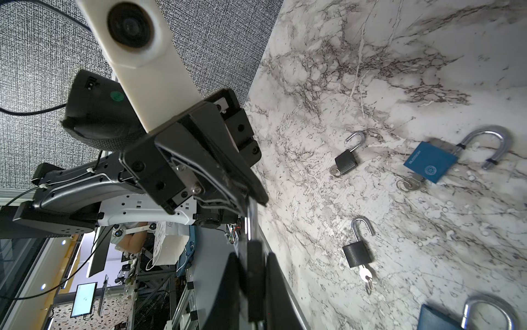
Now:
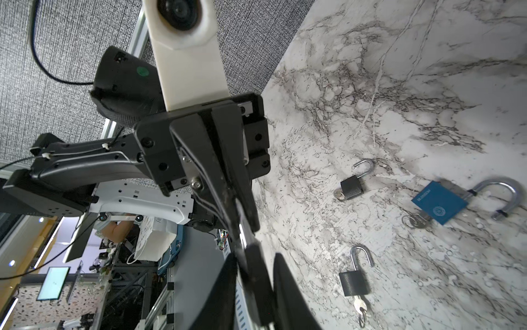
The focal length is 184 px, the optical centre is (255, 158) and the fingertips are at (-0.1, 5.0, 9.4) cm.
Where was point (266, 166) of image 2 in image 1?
[256, 153]
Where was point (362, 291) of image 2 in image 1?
[366, 260]
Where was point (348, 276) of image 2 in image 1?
[351, 248]
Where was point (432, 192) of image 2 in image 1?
[422, 153]
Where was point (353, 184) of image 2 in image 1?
[347, 158]
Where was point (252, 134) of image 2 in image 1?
[235, 127]
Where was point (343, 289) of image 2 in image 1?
[348, 262]
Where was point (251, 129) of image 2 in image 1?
[232, 122]
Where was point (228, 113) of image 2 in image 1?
[207, 113]
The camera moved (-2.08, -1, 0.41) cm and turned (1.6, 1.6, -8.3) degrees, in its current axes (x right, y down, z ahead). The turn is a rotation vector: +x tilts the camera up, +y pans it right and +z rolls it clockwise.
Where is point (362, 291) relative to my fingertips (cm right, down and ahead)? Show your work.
Match in image 1: (366, 260)
Lens distortion: small
Without the rotation = (366, 260) rotated by (-1.6, -1.6, 8.3) degrees = (345, 280)
Parallax in x = 345 - 362 = -17 px
Pixels from centre = 345 - 255 = 90 px
Depth = (focal length * move right - pixels from centre * move ahead) / parallax = (184 * (-2.08) - 90 * 0.41) / (-17) = (-382.72 - 36.9) / (-17) = -419.62 / (-17) = 24.7 cm
Right of the camera ~ 14.4 cm
Down from the camera ~ 16.7 cm
From the fingertips = (right, down, depth) - fingertips = (14.4, 16.7, 24.7) - (-0.1, 5.0, 9.4) = (14.5, 11.7, 15.3) cm
Is that point where the fingertips would close? no
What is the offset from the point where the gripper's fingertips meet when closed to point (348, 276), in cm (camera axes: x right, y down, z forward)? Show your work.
Match in image 1: (351, 248)
Lens distortion: small
Without the rotation = (351, 248) rotated by (-1.6, -1.6, 8.3) degrees = (332, 266)
Parallax in x = 332 - 348 = -16 px
Pixels from centre = 332 - 255 = 77 px
Depth = (focal length * move right - pixels from centre * move ahead) / parallax = (184 * (-2.08) - 77 * 0.41) / (-16) = (-382.72 - 31.57) / (-16) = -414.29 / (-16) = 25.9 cm
Right of the camera ~ 13.1 cm
Down from the camera ~ 15.5 cm
From the fingertips = (right, down, depth) - fingertips = (13.1, 15.5, 25.9) - (-0.1, 5.0, 9.4) = (13.2, 10.5, 16.5) cm
Is that point where the fingertips would close? no
